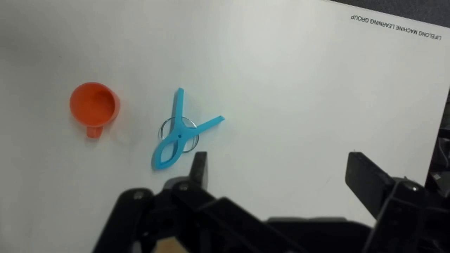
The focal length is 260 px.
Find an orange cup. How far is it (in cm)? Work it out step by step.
Position in the image: (94, 100)
Edges: (73, 92), (109, 121)
Span in the image = sqrt((109 - 73)**2 + (121 - 92)**2) = 46 px
Physical span ~ 5.9 cm
Depth = focal length * physical span / span in the image = 260 * 5.9 / 46 = 33.3 cm
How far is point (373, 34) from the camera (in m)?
0.395
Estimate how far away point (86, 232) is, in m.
0.396
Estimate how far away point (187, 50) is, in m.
0.375
